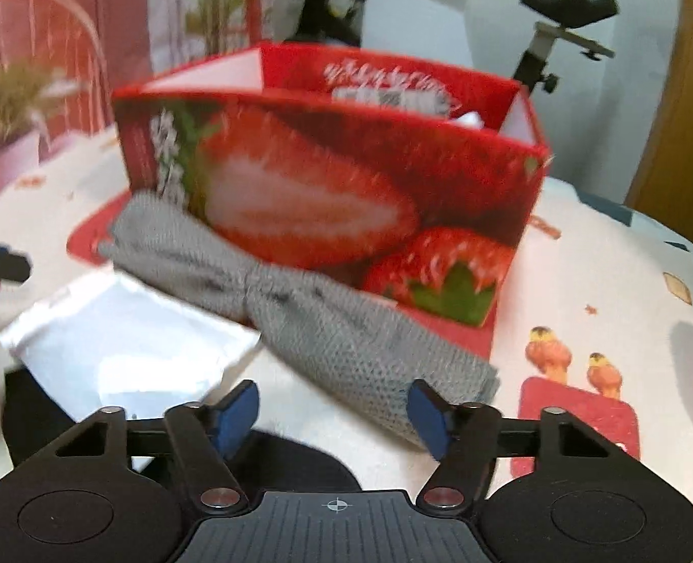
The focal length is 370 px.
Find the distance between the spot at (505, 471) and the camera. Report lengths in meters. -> Close to 0.168 m.
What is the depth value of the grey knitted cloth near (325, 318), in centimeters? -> Depth: 20.7 cm.
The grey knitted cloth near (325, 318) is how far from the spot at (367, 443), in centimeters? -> approx 7.1 cm
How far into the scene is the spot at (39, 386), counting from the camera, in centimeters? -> Maybe 17.7 cm.
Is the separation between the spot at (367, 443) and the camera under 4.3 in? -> No
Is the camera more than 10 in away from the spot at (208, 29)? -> Yes
